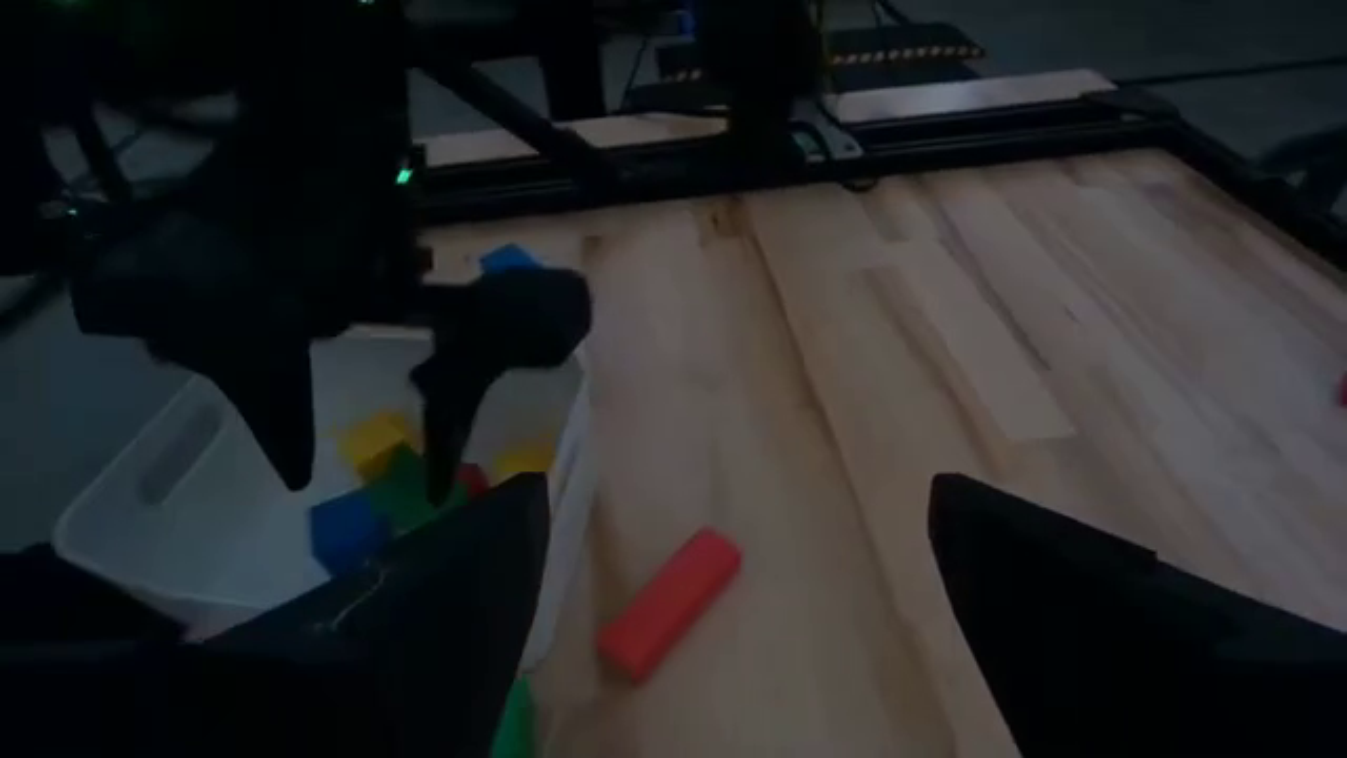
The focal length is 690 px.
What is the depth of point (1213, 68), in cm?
283.5
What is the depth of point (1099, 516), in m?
0.343
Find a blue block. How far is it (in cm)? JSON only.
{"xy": [348, 527], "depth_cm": 32.2}
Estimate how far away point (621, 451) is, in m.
0.391
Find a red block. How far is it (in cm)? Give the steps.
Location: (642, 632)
Endpoints: (614, 664), (728, 542)
Size in pixels = sqrt((728 - 614)^2 + (664 - 542)^2) = 167 px
Physical size ≈ 7.6 cm
Depth = focal length * physical size / size in pixels = 690 * 7.6 / 167 = 31.4 cm
